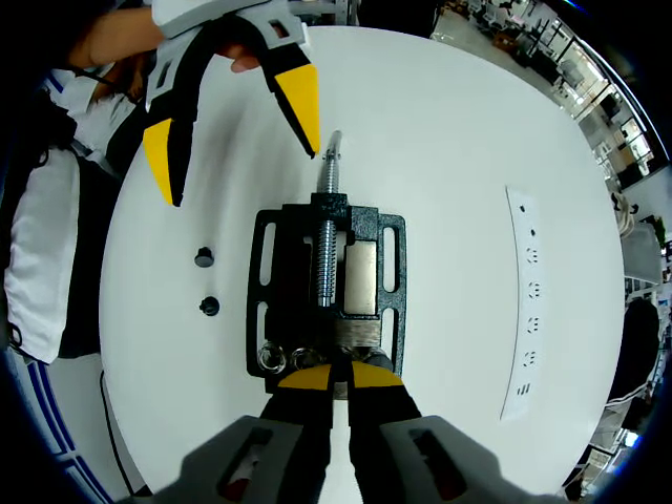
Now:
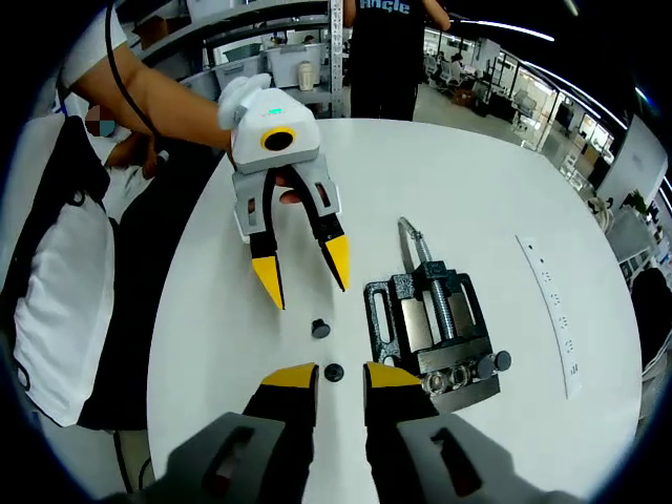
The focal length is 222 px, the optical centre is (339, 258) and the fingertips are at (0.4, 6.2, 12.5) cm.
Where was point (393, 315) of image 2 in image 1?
[278, 254]
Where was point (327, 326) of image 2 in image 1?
[211, 256]
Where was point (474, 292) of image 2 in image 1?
[402, 245]
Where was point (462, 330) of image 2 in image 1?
[350, 297]
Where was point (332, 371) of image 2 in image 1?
[205, 305]
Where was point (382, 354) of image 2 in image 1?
[256, 298]
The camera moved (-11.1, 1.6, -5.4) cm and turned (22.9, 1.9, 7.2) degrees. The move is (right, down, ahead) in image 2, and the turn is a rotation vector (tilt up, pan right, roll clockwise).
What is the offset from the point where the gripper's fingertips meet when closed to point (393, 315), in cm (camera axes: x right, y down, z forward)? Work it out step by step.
Same point in image 1: (278, 254)
Lens distortion: small
Without the rotation = (278, 254) rotated by (-22.9, -1.9, -7.2) degrees = (270, 357)
Shift in x = 270 - 393 = -123 px
Pixels from centre = 270 - 339 = -69 px
Depth = (focal length × move right - pixels from centre × move ahead) / shift = (222 × (-11.1) - (-69) × (-5.4)) / (-123) = (-2464.2 - 372.6) / (-123) = -2836.8 / (-123) = 23.1 cm
Right of the camera ≈ 5.8 cm
Down from the camera ≈ 6.1 cm
From the fingertips = (right, down, depth) - fingertips = (5.8, 6.1, 23.1) - (0.4, 6.2, 12.5) = (5.4, -0.1, 10.6) cm
Between the fingers? no
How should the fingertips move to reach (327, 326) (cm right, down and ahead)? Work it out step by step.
Same point in image 1: (211, 256)
Lens distortion: too large to triangulate
Depth ≈ 21.1 cm
Right of the camera ≈ -1.3 cm
Down from the camera ≈ 6.6 cm
From the fingertips = (right, down, depth) - fingertips = (-1.3, 6.6, 21.1) - (0.4, 6.2, 12.5) = (-1.7, 0.4, 8.6) cm
Between the fingers? no
